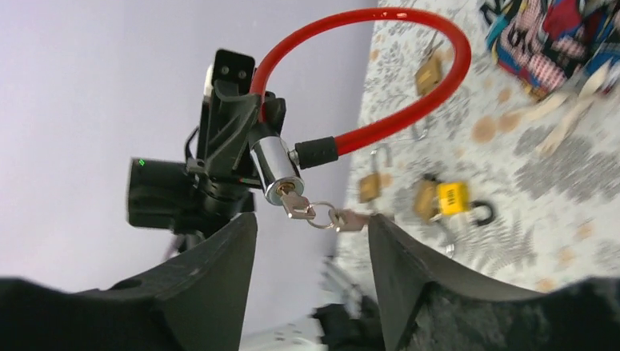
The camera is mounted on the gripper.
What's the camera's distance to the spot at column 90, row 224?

Approx. 71.6 cm

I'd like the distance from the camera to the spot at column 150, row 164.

Approx. 34.7 cm

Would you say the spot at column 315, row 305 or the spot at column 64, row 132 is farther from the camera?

The spot at column 315, row 305

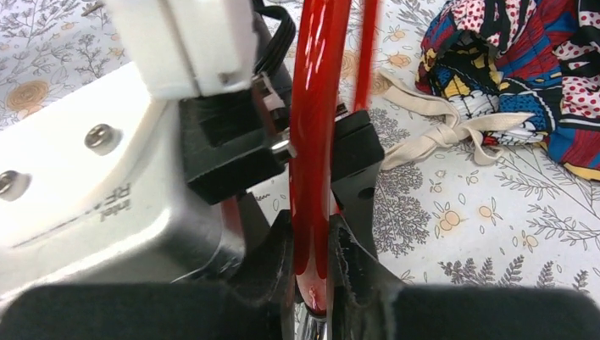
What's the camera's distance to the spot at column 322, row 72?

Approx. 9.8 cm

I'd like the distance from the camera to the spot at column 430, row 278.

Approx. 22.8 cm

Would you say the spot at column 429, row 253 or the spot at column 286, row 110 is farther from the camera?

The spot at column 429, row 253

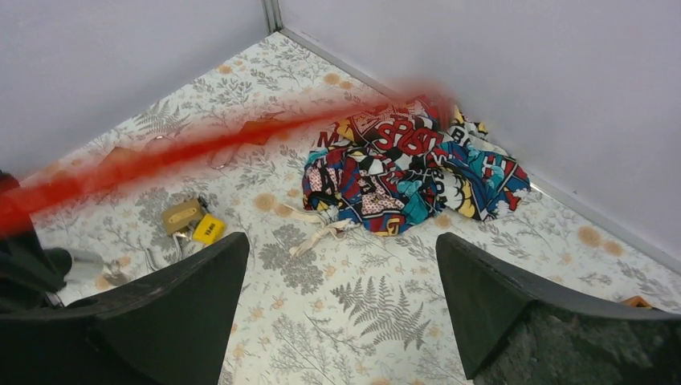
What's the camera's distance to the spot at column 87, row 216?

Approx. 61.8 cm

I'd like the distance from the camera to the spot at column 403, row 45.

Approx. 70.2 cm

